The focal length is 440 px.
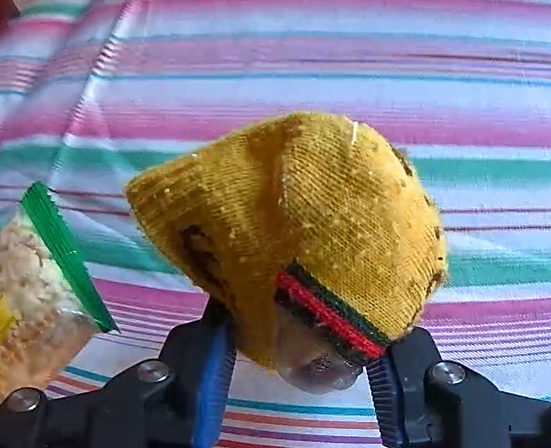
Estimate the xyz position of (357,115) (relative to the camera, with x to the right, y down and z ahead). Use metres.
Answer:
(0.036, -0.047, 0.185)

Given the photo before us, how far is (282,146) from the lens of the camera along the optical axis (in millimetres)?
84

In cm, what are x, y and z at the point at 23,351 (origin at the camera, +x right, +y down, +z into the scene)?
(-7.3, 3.9, 10.9)

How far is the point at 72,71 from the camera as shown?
22.2cm

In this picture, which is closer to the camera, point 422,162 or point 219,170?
point 219,170

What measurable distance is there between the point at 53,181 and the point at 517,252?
0.675 ft

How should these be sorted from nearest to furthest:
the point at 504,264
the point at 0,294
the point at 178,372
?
the point at 178,372 → the point at 0,294 → the point at 504,264

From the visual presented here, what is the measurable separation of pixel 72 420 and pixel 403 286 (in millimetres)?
68

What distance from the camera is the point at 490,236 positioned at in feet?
0.504

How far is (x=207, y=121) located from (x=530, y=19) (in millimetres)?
189

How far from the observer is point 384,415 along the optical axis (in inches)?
3.09

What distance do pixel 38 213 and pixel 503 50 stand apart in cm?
22.2

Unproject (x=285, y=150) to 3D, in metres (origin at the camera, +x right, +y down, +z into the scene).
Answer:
(0.002, -0.014, 0.082)

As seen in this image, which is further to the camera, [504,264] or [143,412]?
[504,264]

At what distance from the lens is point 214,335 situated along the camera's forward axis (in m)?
0.091

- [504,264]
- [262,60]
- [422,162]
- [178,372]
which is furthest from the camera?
[262,60]

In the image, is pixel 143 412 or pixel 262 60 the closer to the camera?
pixel 143 412

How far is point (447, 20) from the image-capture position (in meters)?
0.204

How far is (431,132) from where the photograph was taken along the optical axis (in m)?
0.177

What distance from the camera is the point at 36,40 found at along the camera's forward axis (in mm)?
253

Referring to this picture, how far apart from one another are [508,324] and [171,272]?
0.126 m

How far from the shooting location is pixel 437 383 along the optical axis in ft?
0.246

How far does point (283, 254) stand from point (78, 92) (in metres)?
0.188
